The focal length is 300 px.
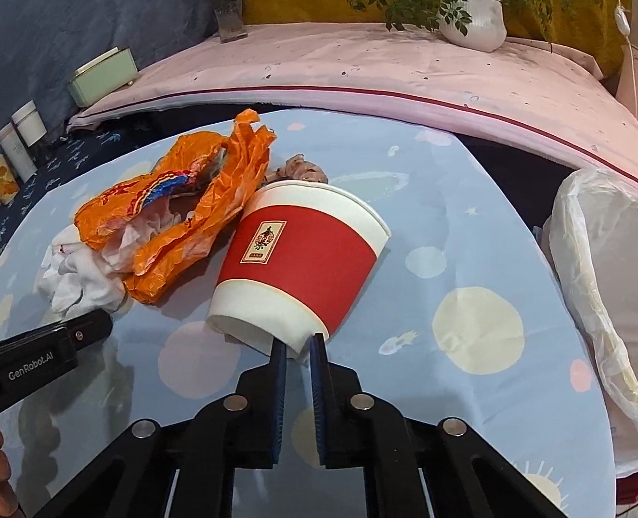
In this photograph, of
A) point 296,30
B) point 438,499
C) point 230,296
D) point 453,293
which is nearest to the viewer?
point 438,499

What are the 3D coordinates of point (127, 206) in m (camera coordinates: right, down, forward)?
(-0.114, -0.033, 0.151)

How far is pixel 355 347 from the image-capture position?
0.462ft

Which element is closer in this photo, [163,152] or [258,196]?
[258,196]

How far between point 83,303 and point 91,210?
0.063 metres

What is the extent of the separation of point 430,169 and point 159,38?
1063mm

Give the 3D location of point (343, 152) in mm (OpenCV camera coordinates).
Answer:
(23, -94, 253)

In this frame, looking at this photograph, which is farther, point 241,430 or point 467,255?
point 467,255

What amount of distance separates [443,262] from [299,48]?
517 millimetres

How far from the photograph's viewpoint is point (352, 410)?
0.074 meters

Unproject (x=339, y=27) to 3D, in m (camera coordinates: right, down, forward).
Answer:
(0.072, -0.664, 0.664)

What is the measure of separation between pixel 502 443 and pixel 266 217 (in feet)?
0.517

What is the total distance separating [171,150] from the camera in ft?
0.733

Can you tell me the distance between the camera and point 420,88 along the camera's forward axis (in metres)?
0.265

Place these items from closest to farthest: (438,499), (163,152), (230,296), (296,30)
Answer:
(438,499)
(230,296)
(163,152)
(296,30)

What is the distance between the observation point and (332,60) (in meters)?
0.370

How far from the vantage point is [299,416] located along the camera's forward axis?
4.79 inches

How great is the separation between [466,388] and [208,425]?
0.114m

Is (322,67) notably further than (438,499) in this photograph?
Yes

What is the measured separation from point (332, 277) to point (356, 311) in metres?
0.031

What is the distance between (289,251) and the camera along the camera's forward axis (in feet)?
0.431

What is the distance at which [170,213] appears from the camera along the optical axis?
17.4 centimetres

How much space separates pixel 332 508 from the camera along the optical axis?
0.304 ft
